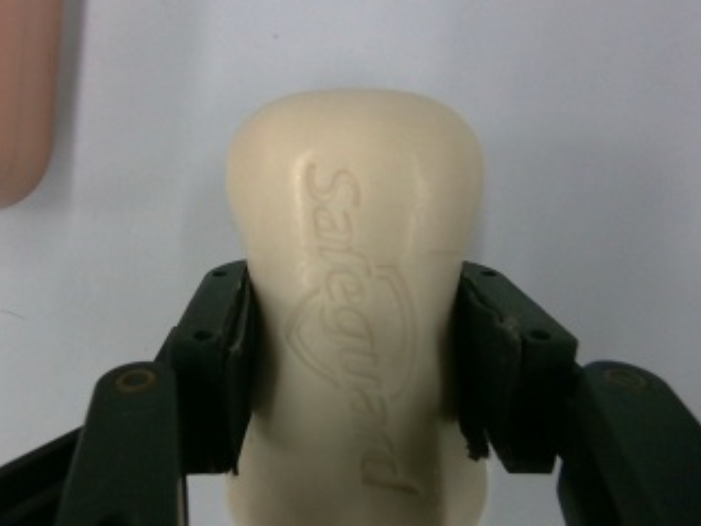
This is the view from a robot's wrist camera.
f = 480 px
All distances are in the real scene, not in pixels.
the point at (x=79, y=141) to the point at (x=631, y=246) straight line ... 16.0 cm
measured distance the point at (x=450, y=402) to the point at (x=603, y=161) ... 8.6 cm
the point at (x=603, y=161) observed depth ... 13.4 cm
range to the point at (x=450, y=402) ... 8.8 cm
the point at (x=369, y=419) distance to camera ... 8.2 cm
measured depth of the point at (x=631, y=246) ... 13.6 cm
